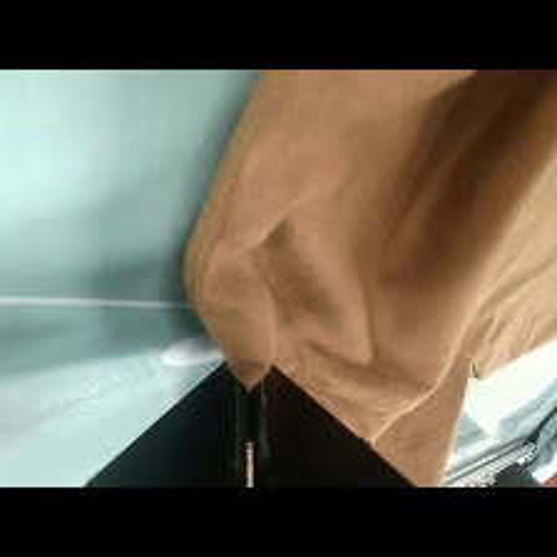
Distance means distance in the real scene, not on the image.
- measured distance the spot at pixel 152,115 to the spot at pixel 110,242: 3 cm.
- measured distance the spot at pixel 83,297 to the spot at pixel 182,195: 3 cm.
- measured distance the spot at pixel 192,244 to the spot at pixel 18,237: 4 cm.
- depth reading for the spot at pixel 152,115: 11 cm.
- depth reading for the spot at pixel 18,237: 11 cm.
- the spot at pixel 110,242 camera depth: 12 cm.
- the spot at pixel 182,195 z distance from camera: 12 cm.
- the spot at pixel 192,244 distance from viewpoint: 13 cm.
